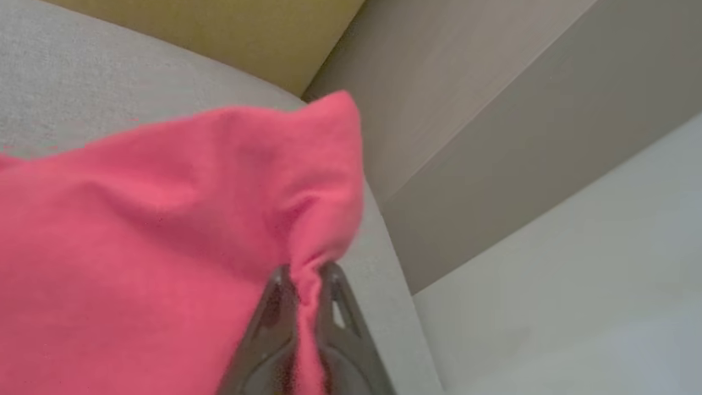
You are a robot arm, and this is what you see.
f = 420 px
Which is closest to the camera between the spot at pixel (538, 311) and the spot at pixel (422, 301)?
Measured from the camera, the closer of the spot at pixel (538, 311) and the spot at pixel (422, 301) is the spot at pixel (538, 311).

What depth does the camera see the spot at pixel (698, 388) at?
In camera coordinates, the spot at pixel (698, 388) has a depth of 41.0 centimeters.

Give the depth of the spot at pixel (652, 194) relative to the camera.
Along the camera's viewing axis, the spot at pixel (652, 194) is 47.9 centimeters out.

Which sits further from the lens, the spot at pixel (621, 364) or the spot at pixel (496, 33)?
Given the spot at pixel (496, 33) and the spot at pixel (621, 364), the farther one from the lens is the spot at pixel (621, 364).

depth from camera for the spot at pixel (408, 83)
Relative to the camera, the spot at pixel (408, 83) sits at a depth of 42.5 centimeters.

Quick check: how far is the spot at pixel (496, 33) from the spot at pixel (422, 301)?
The 3D distance between the spot at pixel (496, 33) and the spot at pixel (422, 301) comes to 44.3 centimeters.

